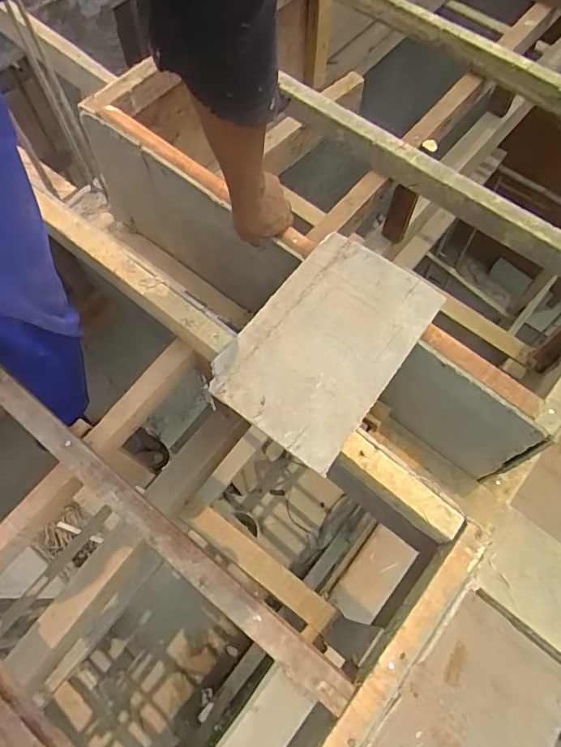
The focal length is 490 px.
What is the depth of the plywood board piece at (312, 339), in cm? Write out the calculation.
Endpoints: (380, 255), (258, 430)
Real size ≈ 29.1 cm
Size in pixels = √((380 - 258)² + (430 - 255)²) = 213 px
Depth = focal length · real size / size in pixels = 490 · 29.1 / 213 = 66.9 cm
